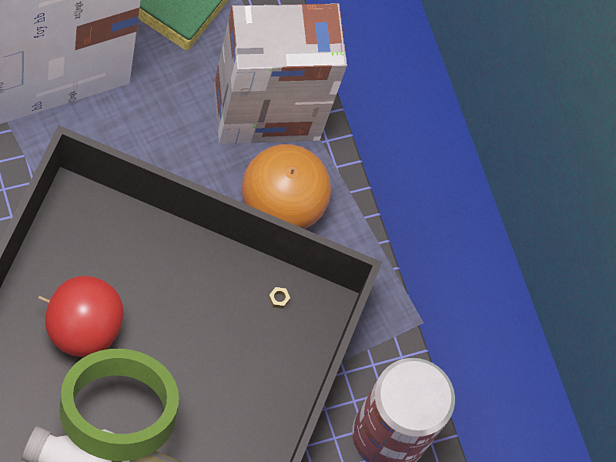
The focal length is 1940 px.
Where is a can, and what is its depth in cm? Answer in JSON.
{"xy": [403, 412], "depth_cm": 156.0}
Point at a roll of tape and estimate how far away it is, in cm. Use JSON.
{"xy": [128, 368], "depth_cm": 160.8}
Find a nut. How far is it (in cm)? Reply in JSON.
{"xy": [276, 302], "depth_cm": 169.5}
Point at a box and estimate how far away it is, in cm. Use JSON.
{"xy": [279, 72], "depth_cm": 162.5}
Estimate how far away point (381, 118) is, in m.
2.479
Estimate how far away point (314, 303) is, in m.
1.709
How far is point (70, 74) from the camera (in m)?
1.693
